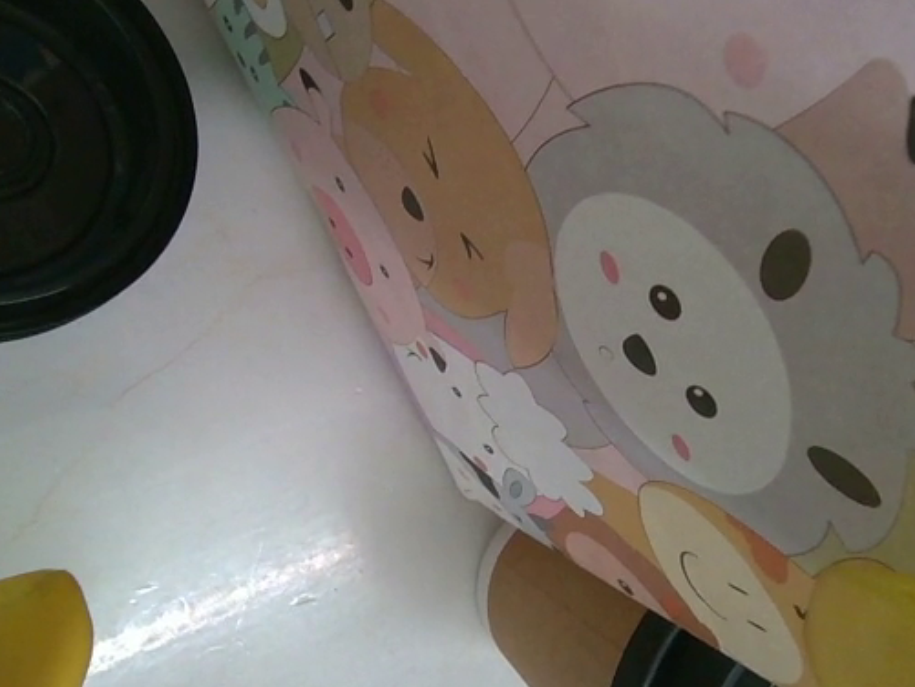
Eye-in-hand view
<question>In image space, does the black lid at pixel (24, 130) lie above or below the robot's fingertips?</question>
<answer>In the photo, the black lid at pixel (24, 130) is above the robot's fingertips.</answer>
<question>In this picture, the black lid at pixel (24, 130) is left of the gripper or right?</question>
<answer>I'm going with left.</answer>
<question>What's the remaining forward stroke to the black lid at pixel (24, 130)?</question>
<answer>9.3 cm forward.</answer>
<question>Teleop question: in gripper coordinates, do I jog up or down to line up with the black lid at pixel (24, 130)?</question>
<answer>Move up.</answer>
